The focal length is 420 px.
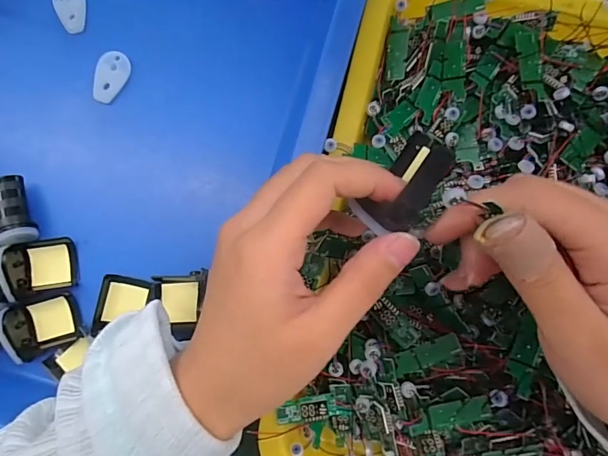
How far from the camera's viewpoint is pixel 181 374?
17.7 cm

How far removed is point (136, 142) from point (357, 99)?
153 mm

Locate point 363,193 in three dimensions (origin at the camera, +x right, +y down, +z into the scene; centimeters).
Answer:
(2.2, -1.4, 16.2)

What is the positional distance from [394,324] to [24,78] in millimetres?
294

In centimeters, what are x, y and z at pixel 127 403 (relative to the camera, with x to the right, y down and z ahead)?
(-7.4, 7.3, 17.4)

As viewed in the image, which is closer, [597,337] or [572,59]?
[597,337]

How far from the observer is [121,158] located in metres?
0.28

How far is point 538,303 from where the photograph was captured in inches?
6.14

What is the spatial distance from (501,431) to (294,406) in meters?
0.11

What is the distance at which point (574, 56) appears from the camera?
0.27 m

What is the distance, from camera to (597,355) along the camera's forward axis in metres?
0.15

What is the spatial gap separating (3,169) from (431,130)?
0.28 m

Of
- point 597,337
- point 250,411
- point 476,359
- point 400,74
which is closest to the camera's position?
point 597,337

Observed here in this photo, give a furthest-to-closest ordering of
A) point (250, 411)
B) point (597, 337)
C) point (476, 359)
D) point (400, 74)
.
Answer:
point (400, 74)
point (476, 359)
point (250, 411)
point (597, 337)

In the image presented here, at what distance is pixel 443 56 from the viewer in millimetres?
267

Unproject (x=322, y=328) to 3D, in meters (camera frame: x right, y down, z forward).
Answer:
(0.006, 0.037, 0.160)

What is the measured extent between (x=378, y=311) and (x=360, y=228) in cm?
4.9

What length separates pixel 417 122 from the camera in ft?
0.86

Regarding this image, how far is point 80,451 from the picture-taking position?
17.6 centimetres

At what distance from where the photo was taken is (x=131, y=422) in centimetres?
17.0

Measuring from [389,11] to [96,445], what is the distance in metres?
0.28

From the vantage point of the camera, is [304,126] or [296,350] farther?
[304,126]

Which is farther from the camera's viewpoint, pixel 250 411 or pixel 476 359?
pixel 476 359
